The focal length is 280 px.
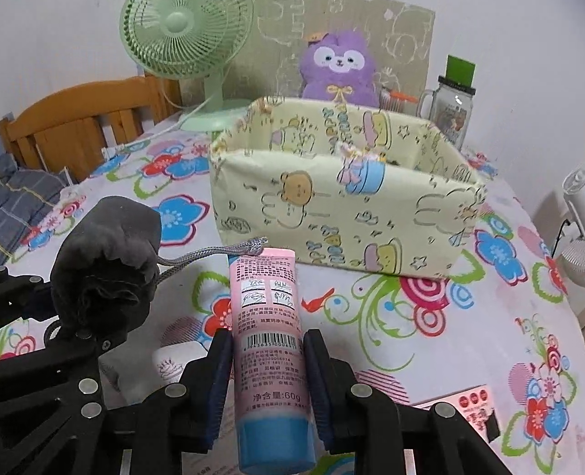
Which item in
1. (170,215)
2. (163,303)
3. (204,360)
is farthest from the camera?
(170,215)

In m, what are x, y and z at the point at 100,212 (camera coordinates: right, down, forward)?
(-0.086, -0.014, 0.106)

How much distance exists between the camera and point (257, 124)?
0.265 m

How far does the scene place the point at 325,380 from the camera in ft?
0.264

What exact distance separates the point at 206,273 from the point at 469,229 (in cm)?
21.3

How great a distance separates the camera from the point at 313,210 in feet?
0.606

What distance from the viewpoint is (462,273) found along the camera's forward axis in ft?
0.773

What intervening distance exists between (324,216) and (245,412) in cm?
13.4

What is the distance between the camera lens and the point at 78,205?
0.984 ft

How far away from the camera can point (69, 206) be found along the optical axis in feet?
0.977

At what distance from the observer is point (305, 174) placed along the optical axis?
168mm

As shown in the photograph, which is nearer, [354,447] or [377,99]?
[354,447]

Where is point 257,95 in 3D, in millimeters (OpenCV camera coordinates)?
(-74, -331, 590)

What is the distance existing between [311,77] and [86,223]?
0.473 meters

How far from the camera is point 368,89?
44.4 centimetres

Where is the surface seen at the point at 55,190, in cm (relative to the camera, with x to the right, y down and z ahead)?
(-78.3, -18.5, 68.4)

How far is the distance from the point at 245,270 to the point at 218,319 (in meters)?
0.062

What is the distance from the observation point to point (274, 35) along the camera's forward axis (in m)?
0.486

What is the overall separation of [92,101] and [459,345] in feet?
3.054

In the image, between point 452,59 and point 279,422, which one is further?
point 452,59

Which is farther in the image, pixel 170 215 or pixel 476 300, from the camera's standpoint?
pixel 170 215

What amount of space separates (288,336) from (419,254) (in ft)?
0.455

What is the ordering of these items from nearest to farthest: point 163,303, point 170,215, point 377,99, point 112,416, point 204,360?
point 112,416, point 204,360, point 163,303, point 170,215, point 377,99
